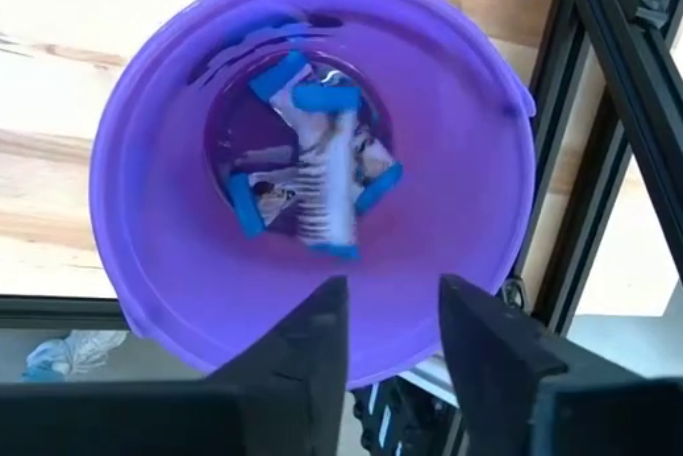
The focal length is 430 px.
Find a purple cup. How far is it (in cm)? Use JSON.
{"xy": [169, 298], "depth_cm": 15.4}
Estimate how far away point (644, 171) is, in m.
0.185
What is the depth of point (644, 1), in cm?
19.7
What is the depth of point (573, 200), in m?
0.298
